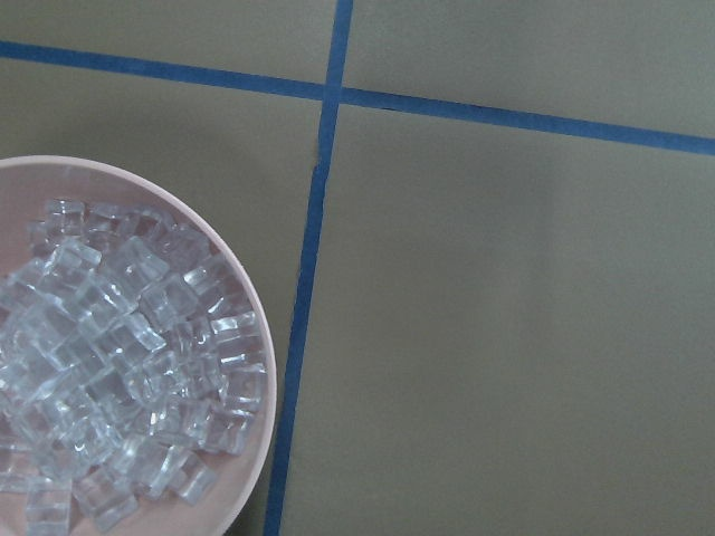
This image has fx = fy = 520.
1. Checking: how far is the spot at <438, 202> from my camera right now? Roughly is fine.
32 cm
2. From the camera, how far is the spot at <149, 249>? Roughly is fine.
26 cm
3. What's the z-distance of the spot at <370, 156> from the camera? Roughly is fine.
32 cm
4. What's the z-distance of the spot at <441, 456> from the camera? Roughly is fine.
32 cm
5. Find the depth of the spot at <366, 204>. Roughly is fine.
32 cm
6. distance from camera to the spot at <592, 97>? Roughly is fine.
32 cm
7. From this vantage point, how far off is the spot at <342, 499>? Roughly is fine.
32 cm
